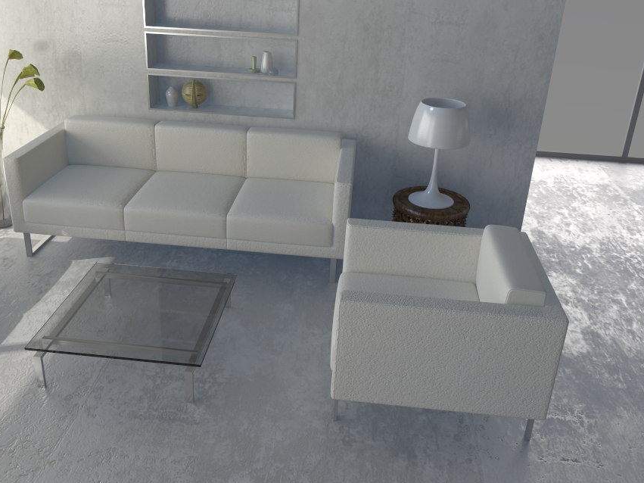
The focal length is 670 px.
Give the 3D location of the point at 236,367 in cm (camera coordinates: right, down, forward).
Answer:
(-38, 56, 297)

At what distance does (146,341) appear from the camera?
2.79 meters

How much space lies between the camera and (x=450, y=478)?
246 centimetres

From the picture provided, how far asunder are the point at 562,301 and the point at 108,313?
236 centimetres

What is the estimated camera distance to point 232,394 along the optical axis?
280cm

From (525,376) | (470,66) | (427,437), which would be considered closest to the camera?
(525,376)

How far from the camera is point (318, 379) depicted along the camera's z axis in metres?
2.93

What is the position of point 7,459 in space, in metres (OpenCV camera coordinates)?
(-1.13, 0.79, 2.40)

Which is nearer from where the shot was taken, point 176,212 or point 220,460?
point 220,460

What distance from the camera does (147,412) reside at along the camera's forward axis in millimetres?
2673

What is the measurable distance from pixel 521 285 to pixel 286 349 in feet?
3.85

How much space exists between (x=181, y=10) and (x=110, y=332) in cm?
226

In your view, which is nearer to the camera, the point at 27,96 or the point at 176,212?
the point at 176,212

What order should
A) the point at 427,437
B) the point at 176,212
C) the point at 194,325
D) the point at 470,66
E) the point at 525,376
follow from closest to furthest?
the point at 525,376 → the point at 427,437 → the point at 194,325 → the point at 176,212 → the point at 470,66

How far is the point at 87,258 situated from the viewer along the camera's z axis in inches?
150

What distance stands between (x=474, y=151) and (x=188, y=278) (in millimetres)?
1982

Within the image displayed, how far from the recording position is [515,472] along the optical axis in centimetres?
250

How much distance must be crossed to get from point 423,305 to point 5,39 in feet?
10.7

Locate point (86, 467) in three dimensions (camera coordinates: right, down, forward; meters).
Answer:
(-0.84, 0.81, 2.39)

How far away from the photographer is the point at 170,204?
3.64 m

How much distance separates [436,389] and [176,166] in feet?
7.60

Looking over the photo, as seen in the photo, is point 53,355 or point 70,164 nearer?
point 53,355

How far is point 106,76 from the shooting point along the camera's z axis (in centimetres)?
415
